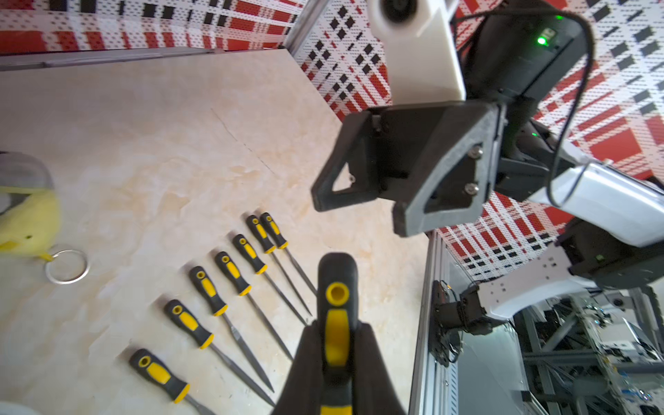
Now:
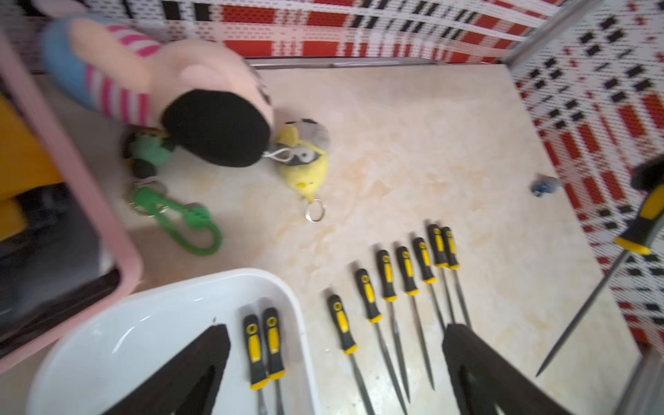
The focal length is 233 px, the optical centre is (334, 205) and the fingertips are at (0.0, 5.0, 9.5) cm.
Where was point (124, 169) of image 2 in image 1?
out of view
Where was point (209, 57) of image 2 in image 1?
out of view
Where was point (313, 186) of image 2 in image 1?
[37, 239]
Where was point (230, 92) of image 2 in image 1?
out of view
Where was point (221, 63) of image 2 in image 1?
out of view
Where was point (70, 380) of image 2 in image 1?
out of view
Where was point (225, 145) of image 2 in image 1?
out of view
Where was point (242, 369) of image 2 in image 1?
out of view
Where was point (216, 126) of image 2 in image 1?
out of view
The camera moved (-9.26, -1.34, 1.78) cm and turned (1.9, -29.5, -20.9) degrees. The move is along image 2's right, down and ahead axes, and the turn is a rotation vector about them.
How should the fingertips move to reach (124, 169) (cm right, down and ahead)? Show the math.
Same point in image 1: out of view, so can't triangulate
Depth by eye ≈ 23.1 cm
Right of the camera ≈ -20.9 cm
Down from the camera ≈ -3.3 cm
From the fingertips = (right, down, depth) - fingertips = (-20.9, -3.3, 23.1) - (0.0, 5.0, 9.5) = (-20.9, -8.3, 13.6) cm
If I closed now, would that point be between the fingertips? no
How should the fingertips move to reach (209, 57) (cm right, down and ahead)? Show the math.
Same point in image 1: out of view, so can't triangulate
Depth by eye ≈ 17.6 cm
Right of the camera ≈ -9.5 cm
Down from the camera ≈ -10.4 cm
From the fingertips = (right, down, depth) - fingertips = (-9.5, -10.4, 17.6) - (0.0, 5.0, 9.5) = (-9.5, -15.4, 8.1) cm
If I closed now, would that point be between the fingertips? no
